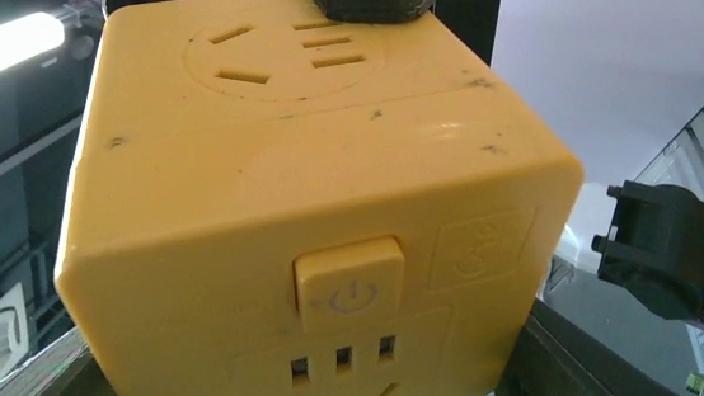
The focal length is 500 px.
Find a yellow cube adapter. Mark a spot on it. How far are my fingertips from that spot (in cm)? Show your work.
Where the fingertips would meet: at (323, 312), depth ≈ 9.5 cm
Yellow cube adapter: at (319, 206), depth ≈ 4.8 cm
Forward = object depth - fingertip depth = 4.8 - 9.5 = -4.7 cm
Right of the fingertips ≈ -0.1 cm
Down from the fingertips ≈ -2.7 cm
Distance = sqrt(forward^2 + right^2 + down^2) = sqrt((-4.7)^2 + (-0.1)^2 + (-2.7)^2) = 5.4 cm
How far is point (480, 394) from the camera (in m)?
0.09
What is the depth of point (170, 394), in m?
0.06
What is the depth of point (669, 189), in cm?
38.6
